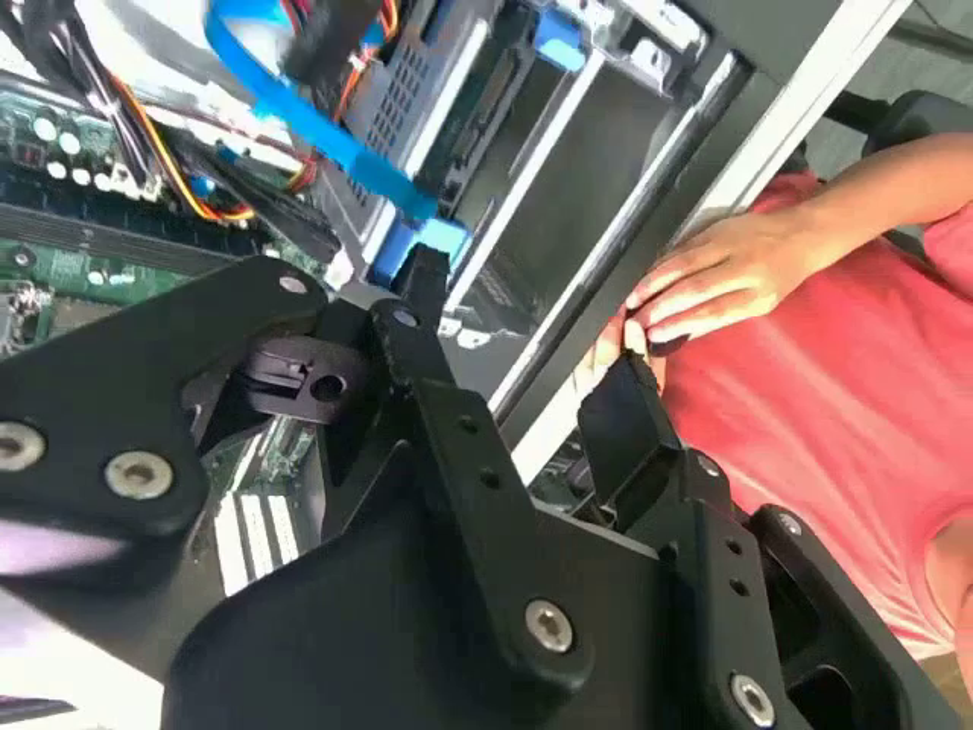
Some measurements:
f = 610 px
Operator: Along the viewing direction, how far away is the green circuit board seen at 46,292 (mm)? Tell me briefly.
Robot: Roughly 306 millimetres from the viewpoint.
